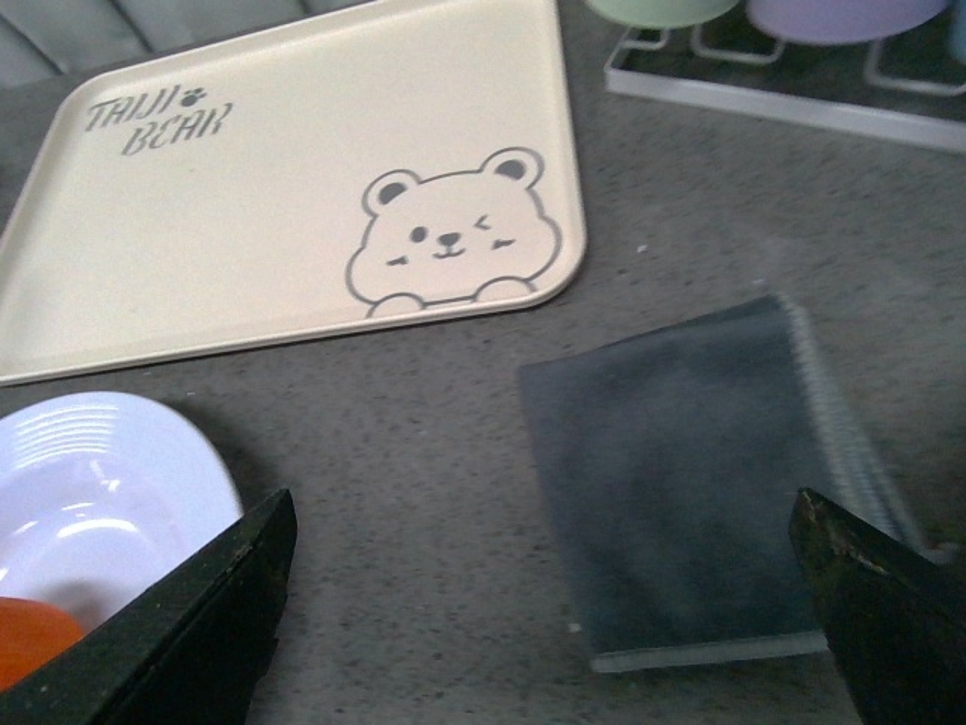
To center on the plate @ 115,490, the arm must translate left.
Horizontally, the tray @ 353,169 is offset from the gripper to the left.
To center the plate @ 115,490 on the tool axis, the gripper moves 187 millimeters left and 126 millimeters down.
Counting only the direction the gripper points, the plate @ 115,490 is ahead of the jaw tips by 145 millimeters.
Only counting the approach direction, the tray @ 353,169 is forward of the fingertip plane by 299 millimeters.
